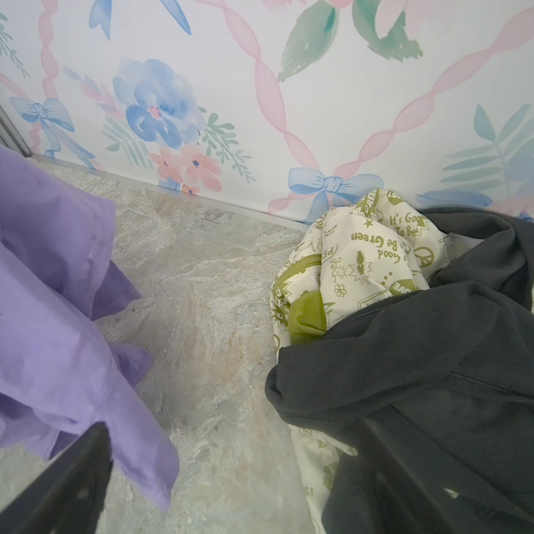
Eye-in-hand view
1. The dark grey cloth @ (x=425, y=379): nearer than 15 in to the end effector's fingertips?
yes
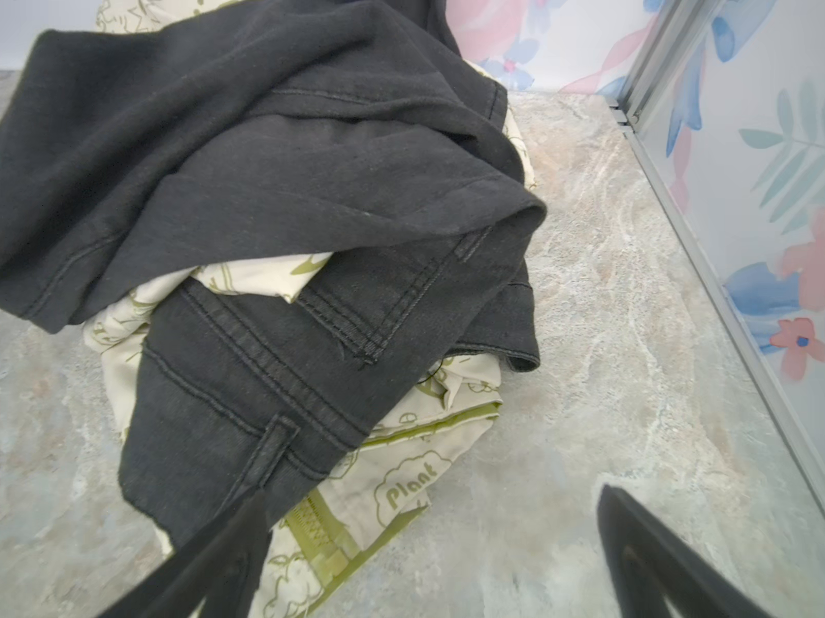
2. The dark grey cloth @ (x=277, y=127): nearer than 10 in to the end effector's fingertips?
yes
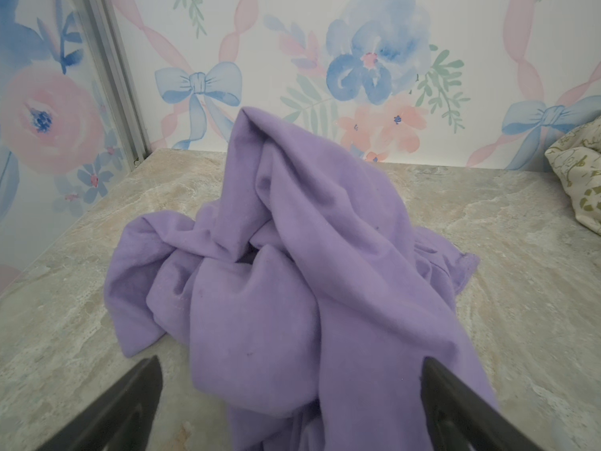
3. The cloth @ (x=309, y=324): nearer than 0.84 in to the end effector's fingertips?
no
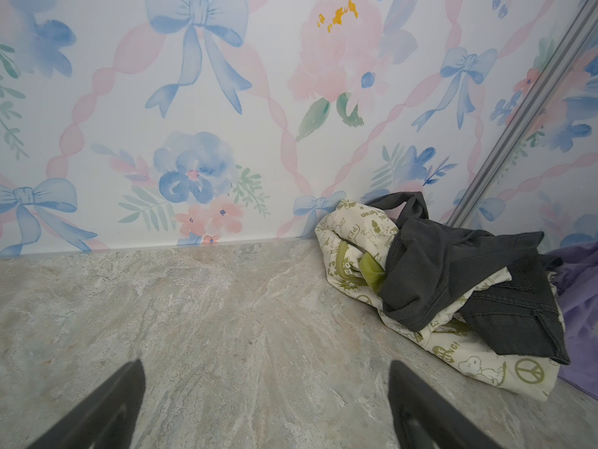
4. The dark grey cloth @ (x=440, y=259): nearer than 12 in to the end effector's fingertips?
no
